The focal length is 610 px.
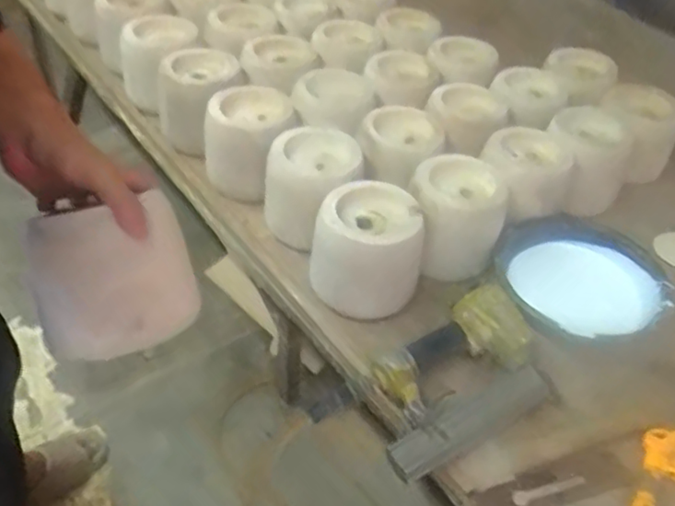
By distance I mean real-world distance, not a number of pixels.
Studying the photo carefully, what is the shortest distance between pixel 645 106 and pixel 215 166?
67.8 cm

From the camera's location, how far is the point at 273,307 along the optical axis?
1259 millimetres

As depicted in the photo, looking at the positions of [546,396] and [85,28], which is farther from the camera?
[85,28]

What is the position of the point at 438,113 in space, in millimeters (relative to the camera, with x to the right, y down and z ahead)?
(150, -207, 899)

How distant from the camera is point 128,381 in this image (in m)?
1.396

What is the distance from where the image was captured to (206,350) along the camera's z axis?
4.760ft

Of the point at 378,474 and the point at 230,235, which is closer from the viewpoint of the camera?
the point at 230,235

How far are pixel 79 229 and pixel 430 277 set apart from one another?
44.9cm

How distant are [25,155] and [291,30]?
2.131ft

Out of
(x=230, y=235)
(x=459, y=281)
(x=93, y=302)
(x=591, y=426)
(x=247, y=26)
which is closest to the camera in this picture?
(x=93, y=302)

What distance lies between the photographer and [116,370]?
140.5cm

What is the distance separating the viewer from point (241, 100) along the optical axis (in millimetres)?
865

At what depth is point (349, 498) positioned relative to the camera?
124.4 cm

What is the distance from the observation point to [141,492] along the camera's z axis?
124.0 cm

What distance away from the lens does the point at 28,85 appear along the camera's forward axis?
0.497 meters

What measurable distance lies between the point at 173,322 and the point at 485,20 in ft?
4.526

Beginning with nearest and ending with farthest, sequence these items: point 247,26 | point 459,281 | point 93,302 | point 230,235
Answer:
point 93,302, point 459,281, point 230,235, point 247,26

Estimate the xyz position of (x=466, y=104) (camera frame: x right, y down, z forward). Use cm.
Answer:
(19.7, -22.7, 92.5)

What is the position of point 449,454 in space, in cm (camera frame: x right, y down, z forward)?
(11.8, 21.1, 63.4)

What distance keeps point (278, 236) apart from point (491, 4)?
44.68 inches

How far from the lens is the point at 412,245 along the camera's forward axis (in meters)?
0.718

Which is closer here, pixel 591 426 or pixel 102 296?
pixel 102 296

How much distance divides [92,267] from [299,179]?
12.28 inches
